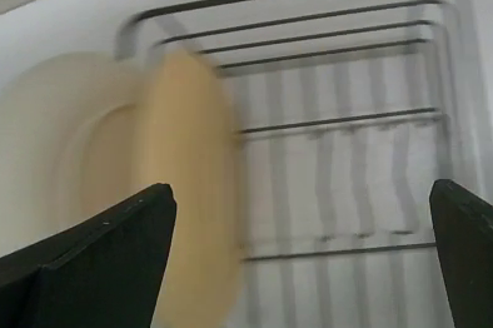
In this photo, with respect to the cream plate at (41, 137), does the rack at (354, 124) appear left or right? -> right
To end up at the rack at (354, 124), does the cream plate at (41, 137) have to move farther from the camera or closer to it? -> farther
